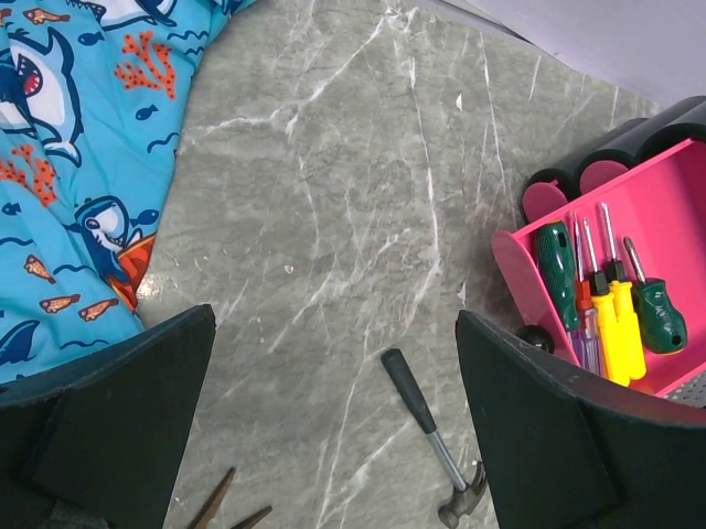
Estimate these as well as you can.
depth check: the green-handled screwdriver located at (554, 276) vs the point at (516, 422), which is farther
The green-handled screwdriver located at (554, 276) is the more distant one.
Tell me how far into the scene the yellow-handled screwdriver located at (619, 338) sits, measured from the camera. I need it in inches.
Roughly 13.4in from the viewpoint.
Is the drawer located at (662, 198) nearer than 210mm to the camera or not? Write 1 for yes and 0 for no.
0
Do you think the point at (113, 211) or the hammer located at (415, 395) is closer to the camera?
Closer: the point at (113, 211)
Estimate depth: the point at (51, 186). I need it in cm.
26.6cm.
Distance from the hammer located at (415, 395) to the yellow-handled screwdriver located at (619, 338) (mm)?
Best guess: 170mm.
